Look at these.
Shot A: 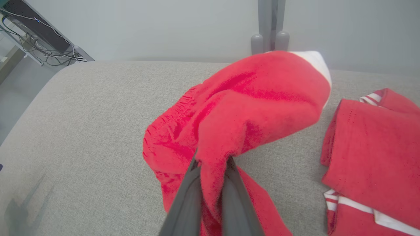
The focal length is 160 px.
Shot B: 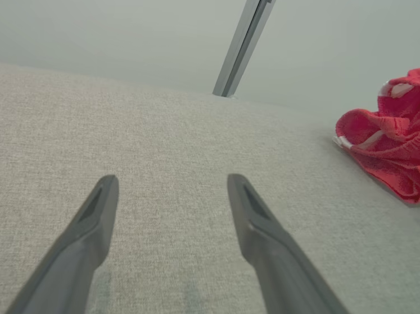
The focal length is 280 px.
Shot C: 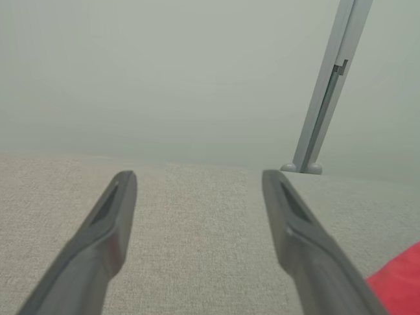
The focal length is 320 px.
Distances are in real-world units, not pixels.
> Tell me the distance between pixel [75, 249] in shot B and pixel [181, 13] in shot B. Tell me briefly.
Roughly 0.574 metres.
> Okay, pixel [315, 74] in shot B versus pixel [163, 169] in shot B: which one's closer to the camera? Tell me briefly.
Pixel [163, 169] in shot B is closest.
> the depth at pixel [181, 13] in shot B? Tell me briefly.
About 0.548 metres.
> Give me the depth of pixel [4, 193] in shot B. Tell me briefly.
It's roughly 0.154 metres from the lens.
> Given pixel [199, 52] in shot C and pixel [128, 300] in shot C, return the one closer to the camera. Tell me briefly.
Pixel [128, 300] in shot C is nearer.
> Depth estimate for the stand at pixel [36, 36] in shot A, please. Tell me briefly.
Around 1.013 metres.
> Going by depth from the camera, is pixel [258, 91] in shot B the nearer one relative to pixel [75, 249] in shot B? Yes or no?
No
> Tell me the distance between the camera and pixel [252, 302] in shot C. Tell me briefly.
Somewhere near 0.259 metres.
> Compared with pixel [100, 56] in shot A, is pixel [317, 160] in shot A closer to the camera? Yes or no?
Yes
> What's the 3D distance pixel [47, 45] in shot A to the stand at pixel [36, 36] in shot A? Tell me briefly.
My estimate is 0.077 metres.
